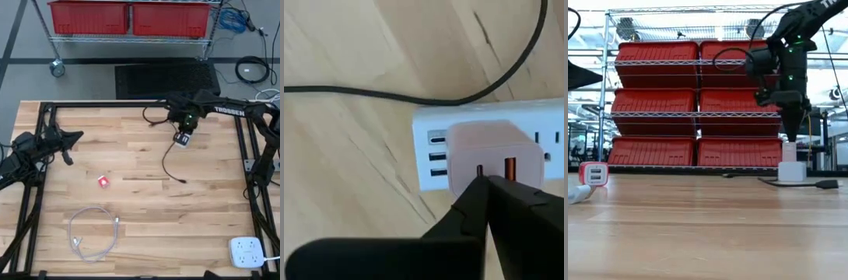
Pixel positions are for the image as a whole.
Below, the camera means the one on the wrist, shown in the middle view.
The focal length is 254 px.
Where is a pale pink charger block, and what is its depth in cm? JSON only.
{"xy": [492, 152], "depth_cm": 10.5}
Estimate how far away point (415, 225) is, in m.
0.20
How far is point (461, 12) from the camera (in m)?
0.16
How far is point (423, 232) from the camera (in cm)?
20.2
